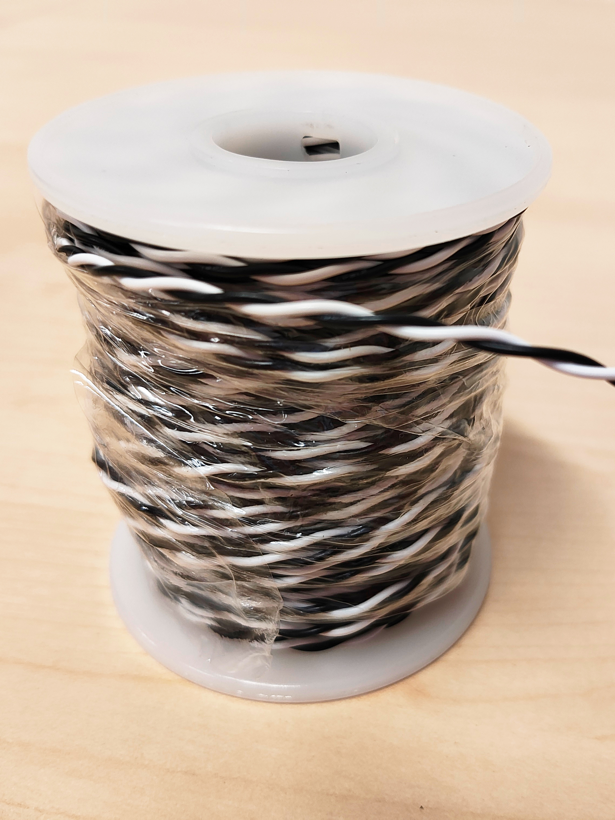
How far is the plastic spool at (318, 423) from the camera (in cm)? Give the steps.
Endpoints: (286, 70), (286, 701)
Physical size: about 10.5 cm
Size in the image = 701 - 70 = 631 px
Focal length: about 790 px
Depth = focal length * physical size / size in the image = 790 * 10.5 / 631 = 13.1 cm
